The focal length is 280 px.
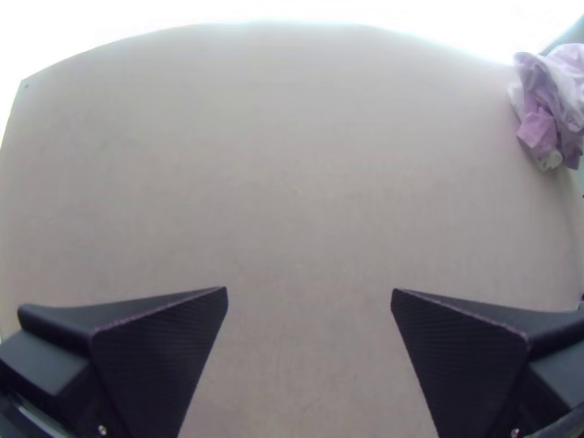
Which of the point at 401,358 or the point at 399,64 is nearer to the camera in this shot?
the point at 401,358

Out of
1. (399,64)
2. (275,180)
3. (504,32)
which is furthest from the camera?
(504,32)

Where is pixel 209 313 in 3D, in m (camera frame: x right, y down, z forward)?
(-0.029, 0.033, 0.092)

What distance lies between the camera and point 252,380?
21.0cm

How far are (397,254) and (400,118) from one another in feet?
0.599

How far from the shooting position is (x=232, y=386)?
0.672ft

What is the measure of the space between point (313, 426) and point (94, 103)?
1.363 ft

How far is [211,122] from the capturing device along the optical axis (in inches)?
10.74

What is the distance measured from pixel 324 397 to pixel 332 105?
315 mm

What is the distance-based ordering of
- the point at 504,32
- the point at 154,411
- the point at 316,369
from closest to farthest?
the point at 154,411 < the point at 316,369 < the point at 504,32

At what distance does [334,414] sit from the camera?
21.3cm

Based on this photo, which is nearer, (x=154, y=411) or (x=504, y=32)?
(x=154, y=411)

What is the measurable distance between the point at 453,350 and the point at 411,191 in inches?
10.47

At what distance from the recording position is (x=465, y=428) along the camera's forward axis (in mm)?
51

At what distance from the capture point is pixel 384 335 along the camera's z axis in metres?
0.246

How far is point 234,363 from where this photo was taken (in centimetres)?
21.2

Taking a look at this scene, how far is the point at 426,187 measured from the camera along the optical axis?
0.309 metres

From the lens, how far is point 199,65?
29.2 cm

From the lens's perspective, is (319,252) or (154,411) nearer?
(154,411)

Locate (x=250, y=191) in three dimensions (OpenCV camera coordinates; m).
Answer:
(-0.039, -0.025, 0.260)

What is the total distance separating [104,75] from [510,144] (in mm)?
667

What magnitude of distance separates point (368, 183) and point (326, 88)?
0.135 meters

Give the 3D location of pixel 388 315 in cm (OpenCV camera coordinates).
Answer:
(9.4, 9.5, 25.2)
